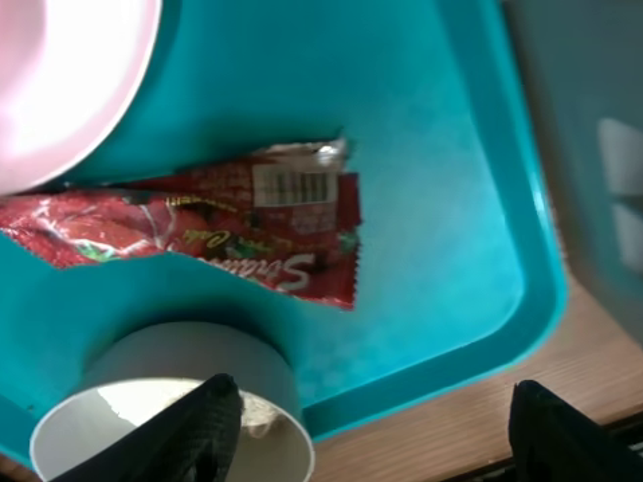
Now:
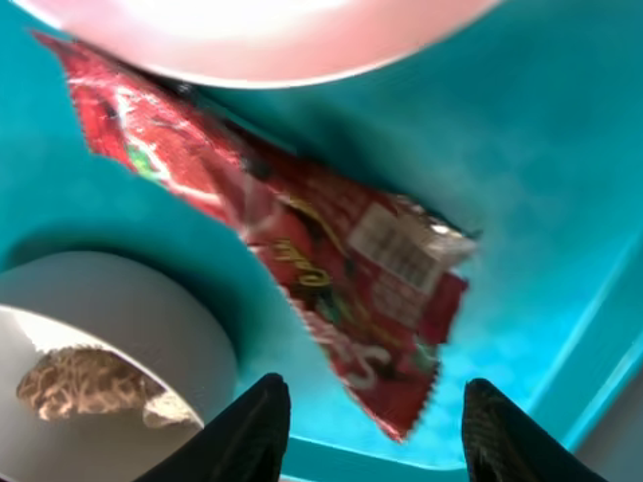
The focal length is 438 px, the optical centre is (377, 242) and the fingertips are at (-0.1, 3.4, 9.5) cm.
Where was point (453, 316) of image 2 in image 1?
[358, 201]
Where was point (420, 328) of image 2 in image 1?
[339, 225]
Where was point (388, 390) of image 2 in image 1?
[324, 278]
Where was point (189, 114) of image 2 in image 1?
[76, 196]
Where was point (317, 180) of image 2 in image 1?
[205, 180]
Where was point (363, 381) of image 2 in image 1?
[297, 283]
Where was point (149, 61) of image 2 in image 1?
[29, 180]
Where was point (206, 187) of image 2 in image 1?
[135, 237]
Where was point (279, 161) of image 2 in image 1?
[168, 186]
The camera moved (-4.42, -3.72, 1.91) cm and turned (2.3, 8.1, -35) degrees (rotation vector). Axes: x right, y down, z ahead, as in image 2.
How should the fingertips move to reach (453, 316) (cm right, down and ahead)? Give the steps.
Same point in image 1: (358, 201)
Lens distortion: small
Without the rotation = (358, 201) rotated by (-2.3, -8.1, 35) degrees = (321, 195)
Shift in x = 321 - 453 = -132 px
Pixels from centre = 321 - 377 = -56 px
Depth = (focal length · move right - pixels from centre · move ahead) / shift = (438 · (-4.42) - (-56) · 1.91) / (-132) = (-1935.96 - (-106.96)) / (-132) = -1829 / (-132) = 13.9 cm
Right of the camera = (x - centre x) · depth / focal length = (453 - 377) · 13.9 / 438 = 2.4 cm
Down from the camera = (y - centre y) · depth / focal length = (316 - 242) · 13.9 / 438 = 2.3 cm
Offset = (right, down, depth) - fingertips = (2.4, 2.3, 13.9) - (-0.1, 3.4, 9.5) = (2.5, -1.1, 4.4) cm
Would closing now pinch that exact spot? no
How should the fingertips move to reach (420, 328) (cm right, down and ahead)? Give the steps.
Same point in image 1: (339, 225)
Lens distortion: small
Without the rotation = (339, 225) rotated by (-2.3, -8.1, 35) degrees = (291, 204)
Shift in x = 291 - 420 = -129 px
Pixels from centre = 291 - 377 = -86 px
Depth = (focal length · move right - pixels from centre · move ahead) / shift = (438 · (-4.42) - (-86) · 1.91) / (-129) = (-1935.96 - (-164.26)) / (-129) = -1771.7 / (-129) = 13.7 cm
Right of the camera = (x - centre x) · depth / focal length = (420 - 377) · 13.7 / 438 = 1.3 cm
Down from the camera = (y - centre y) · depth / focal length = (328 - 242) · 13.7 / 438 = 2.7 cm
Offset = (right, down, depth) - fingertips = (1.3, 2.7, 13.7) - (-0.1, 3.4, 9.5) = (1.4, -0.7, 4.2) cm
Would closing now pinch that exact spot? no
